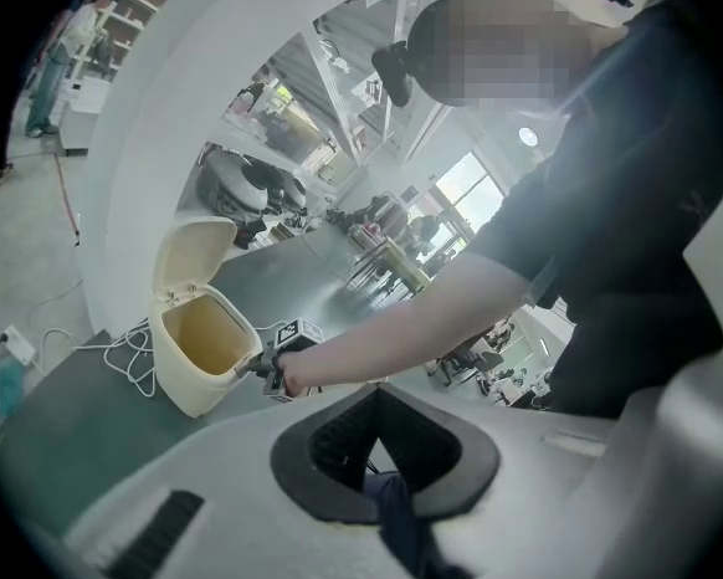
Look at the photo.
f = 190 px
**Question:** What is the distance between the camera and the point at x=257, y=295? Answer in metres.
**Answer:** About 1.138 metres from the camera.

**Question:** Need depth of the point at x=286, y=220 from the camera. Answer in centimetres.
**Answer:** Looks like 151.4 centimetres.

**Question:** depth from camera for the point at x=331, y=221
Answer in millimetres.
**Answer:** Depth: 4299 millimetres.

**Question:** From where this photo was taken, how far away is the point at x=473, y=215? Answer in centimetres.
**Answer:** 455.5 centimetres.

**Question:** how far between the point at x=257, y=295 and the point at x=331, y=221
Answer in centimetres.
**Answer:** About 355.9 centimetres apart.

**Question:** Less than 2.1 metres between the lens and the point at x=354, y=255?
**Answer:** nope

